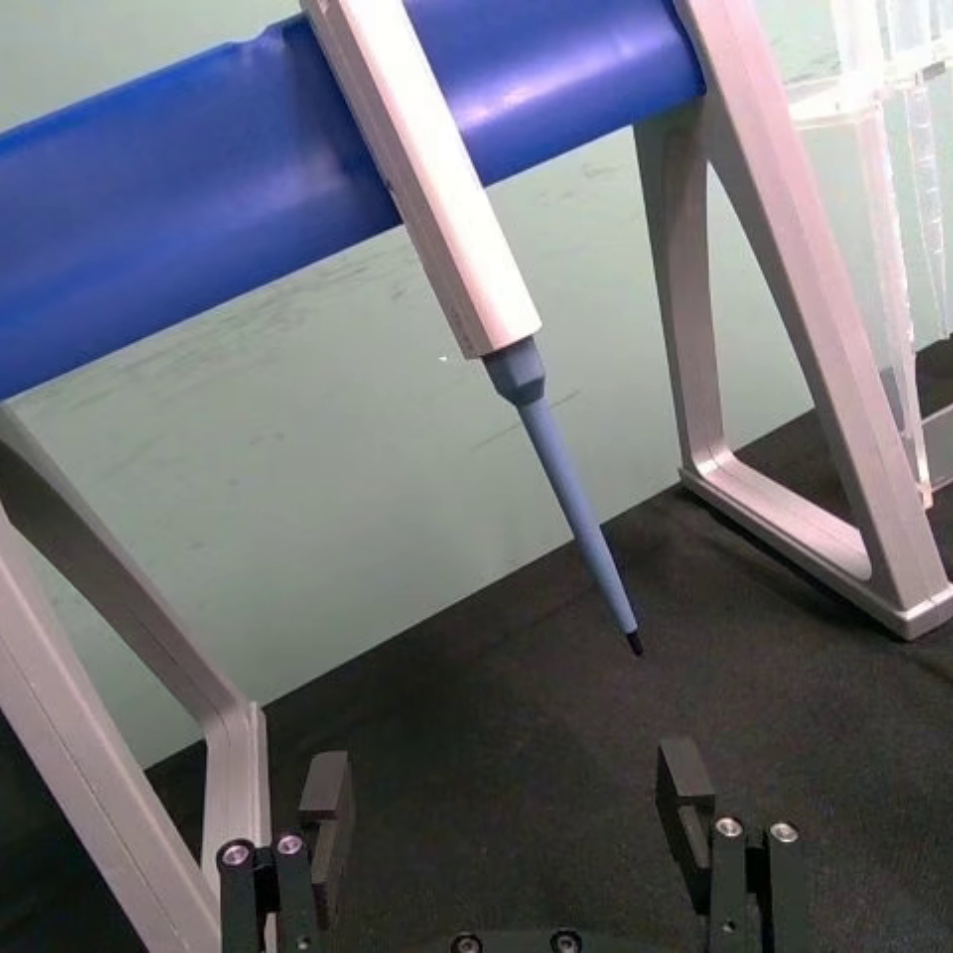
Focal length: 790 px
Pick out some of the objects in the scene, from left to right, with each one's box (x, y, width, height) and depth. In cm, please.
- white and blue pipette: [302, 0, 341, 655]; 20.7 cm
- clear plastic serological pipette: [832, 0, 99, 506]; 29.6 cm

